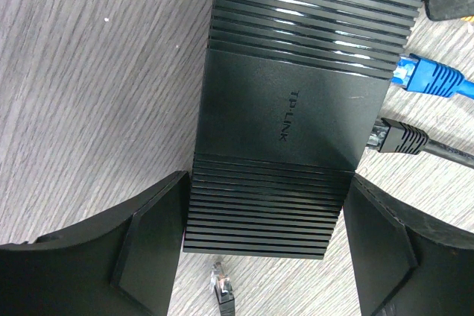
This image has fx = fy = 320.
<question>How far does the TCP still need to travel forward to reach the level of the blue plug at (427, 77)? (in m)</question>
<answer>0.014 metres</answer>
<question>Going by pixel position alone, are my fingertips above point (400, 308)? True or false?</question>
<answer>true</answer>
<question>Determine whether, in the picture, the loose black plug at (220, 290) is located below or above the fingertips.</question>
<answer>below</answer>
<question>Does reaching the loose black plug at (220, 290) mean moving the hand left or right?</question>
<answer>left</answer>
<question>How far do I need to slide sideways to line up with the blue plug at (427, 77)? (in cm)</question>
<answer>6.4 centimetres right</answer>
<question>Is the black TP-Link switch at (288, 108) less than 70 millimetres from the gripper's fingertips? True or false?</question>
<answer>true</answer>
